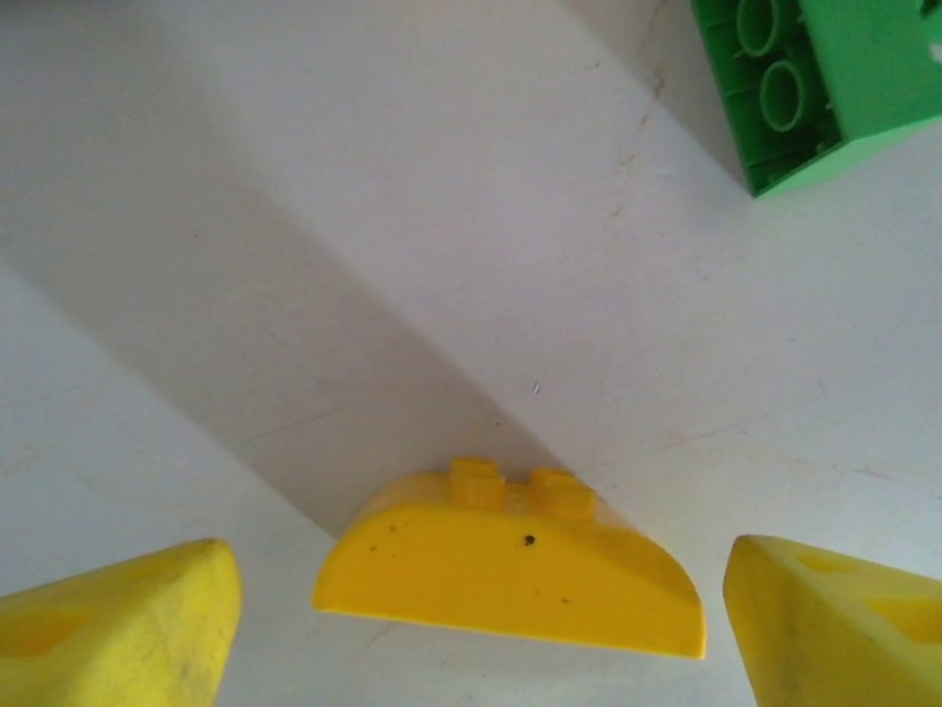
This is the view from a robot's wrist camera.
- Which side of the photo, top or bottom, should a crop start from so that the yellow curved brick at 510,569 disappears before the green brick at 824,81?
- Bottom.
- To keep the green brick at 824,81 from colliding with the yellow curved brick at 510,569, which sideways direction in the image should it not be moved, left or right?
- Left.
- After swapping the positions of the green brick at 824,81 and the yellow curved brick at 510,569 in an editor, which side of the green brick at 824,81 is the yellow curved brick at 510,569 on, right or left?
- Right.
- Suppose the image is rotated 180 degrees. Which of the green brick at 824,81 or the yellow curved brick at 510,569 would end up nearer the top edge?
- The yellow curved brick.
